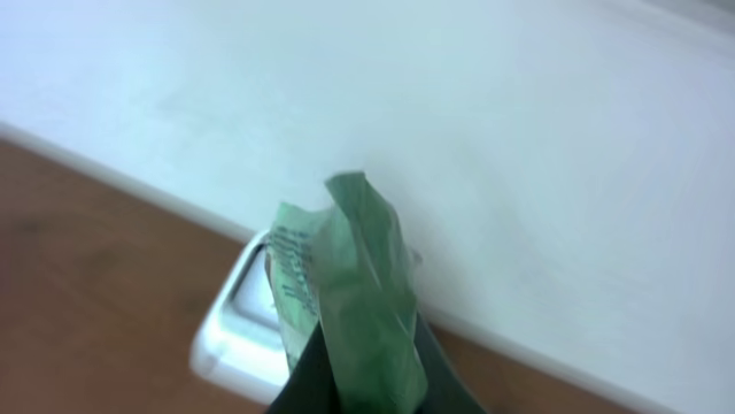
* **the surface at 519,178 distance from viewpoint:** 29 cm
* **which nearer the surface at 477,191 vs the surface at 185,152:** The surface at 477,191
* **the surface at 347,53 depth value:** 27 cm
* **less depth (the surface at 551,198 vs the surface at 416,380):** The surface at 416,380
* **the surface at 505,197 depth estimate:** 30 cm
